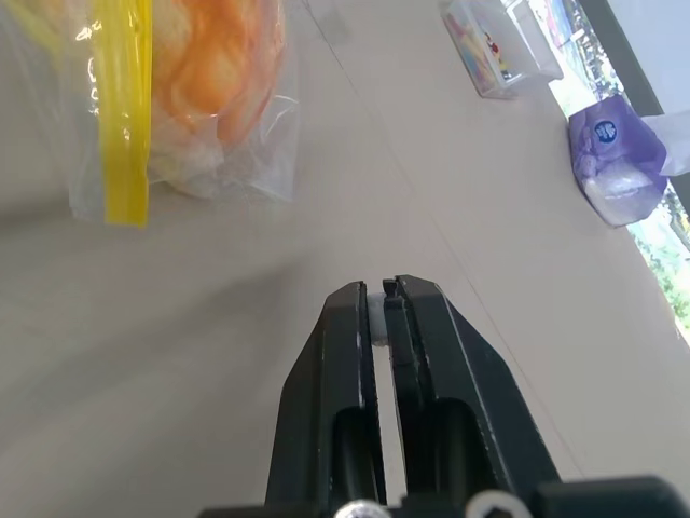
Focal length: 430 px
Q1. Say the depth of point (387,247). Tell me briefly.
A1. It's about 0.191 metres away.

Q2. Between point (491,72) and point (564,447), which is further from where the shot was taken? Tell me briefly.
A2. My answer is point (491,72).

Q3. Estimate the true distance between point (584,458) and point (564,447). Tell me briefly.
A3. Looks like 0.023 metres.

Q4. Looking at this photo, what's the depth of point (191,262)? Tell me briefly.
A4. About 0.123 metres.

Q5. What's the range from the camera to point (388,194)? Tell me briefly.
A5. The depth is 0.206 metres.

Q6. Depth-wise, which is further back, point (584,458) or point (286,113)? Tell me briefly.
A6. Point (584,458) is the farther one.

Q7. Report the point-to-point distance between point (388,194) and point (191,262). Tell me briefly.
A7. Best guess: 0.110 metres.

